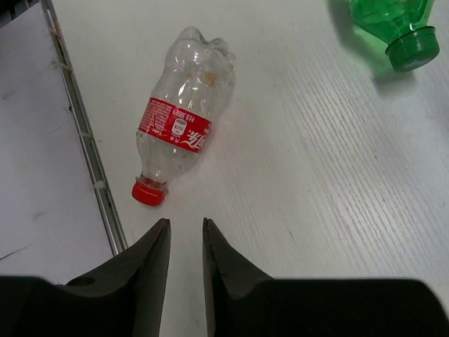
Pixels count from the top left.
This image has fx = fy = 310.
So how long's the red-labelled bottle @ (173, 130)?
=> 15.2 cm
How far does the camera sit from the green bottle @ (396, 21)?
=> 22.6 cm
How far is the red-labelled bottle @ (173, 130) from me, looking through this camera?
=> 25.9 cm
